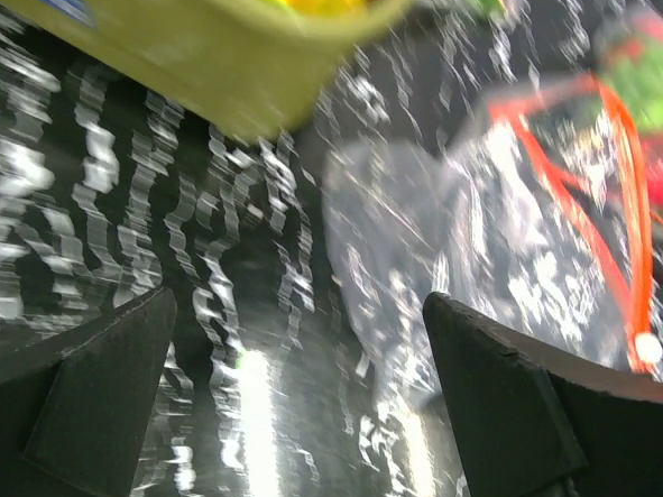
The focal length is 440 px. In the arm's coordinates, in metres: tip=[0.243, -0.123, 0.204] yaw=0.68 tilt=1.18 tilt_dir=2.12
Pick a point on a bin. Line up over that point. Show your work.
Bin: pixel (245, 63)
Spot straight below the gripper: (223, 344)
Error right in the image ≈ -0.015 m (as if seen from straight overhead; perspective puts the point's pixel right of the landing spot)
Error up in the image ≈ 0.150 m
Image right, in the arm's axes = (cos(yaw), sin(yaw)) = (cos(0.68), sin(0.68)) = (0.778, 0.629)
Image up, in the arm's axes = (-sin(yaw), cos(yaw)) = (-0.629, 0.778)
Move = error right × image right + error up × image up = -0.015 × (0.778, 0.629) + 0.150 × (-0.629, 0.778) = (-0.106, 0.107) m
New position = tip + move = (0.243, -0.123) + (-0.106, 0.107) = (0.137, -0.016) m
Distance to move = √((-0.106)² + 0.107²) = 0.151 m
Lined up already (within 0.02 m)? 0.151 ≥ 0.02, so no
